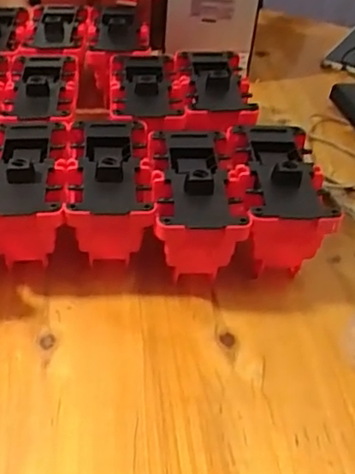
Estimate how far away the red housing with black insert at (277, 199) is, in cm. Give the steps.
Endpoints: (260, 125), (294, 274)
True size ≈ 15.4 cm
Size in the image = √((294 - 260)² + (274 - 125)²) = 153 px
Focal length ≈ 600 px
Depth = focal length · true size / size in the image = 600 · 15.4 / 153 = 60.4 cm
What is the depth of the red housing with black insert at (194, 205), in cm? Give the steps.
Endpoints: (198, 131), (207, 274)
True size ≈ 14.1 cm
Size in the image = √((207 - 198)² + (274 - 131)²) = 143 px
Depth = focal length · true size / size in the image = 600 · 14.1 / 143 = 59.2 cm
